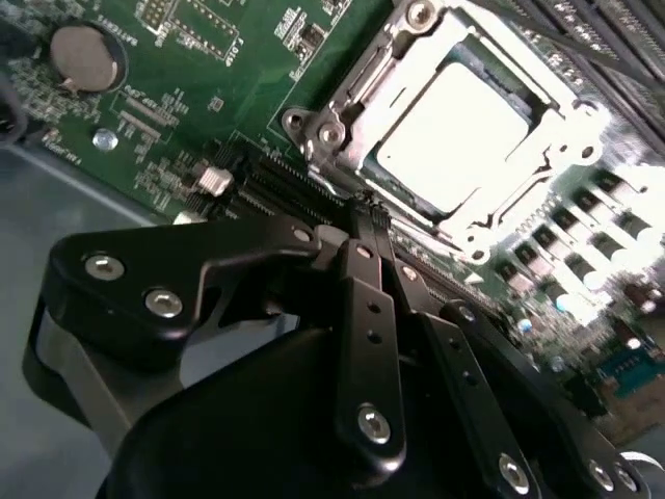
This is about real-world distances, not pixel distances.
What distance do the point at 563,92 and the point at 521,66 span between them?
0.019 meters

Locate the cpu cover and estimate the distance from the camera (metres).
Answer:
(561, 113), 0.144 metres

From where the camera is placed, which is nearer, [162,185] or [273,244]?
[273,244]

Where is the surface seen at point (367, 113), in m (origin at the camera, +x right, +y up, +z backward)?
(0.012, 0.045, -0.138)

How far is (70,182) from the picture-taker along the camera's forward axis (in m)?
0.149

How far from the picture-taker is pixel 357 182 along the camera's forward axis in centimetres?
15.7

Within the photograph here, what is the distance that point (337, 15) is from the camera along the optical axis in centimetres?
13.0

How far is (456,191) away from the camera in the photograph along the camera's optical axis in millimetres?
153

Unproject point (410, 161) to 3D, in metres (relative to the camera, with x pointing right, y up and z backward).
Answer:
(0.028, 0.031, -0.146)

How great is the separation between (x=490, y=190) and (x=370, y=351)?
10.1 centimetres

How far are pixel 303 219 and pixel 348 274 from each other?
0.065 m

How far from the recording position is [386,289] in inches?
4.74

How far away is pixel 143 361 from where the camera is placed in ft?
0.226

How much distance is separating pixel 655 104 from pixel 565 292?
0.081 m

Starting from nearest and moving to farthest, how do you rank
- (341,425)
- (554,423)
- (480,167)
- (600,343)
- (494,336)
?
1. (341,425)
2. (554,423)
3. (494,336)
4. (480,167)
5. (600,343)

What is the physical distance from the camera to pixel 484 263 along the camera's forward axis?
17.9 centimetres

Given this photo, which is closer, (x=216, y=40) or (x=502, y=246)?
(x=216, y=40)

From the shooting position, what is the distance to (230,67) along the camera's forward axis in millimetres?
138
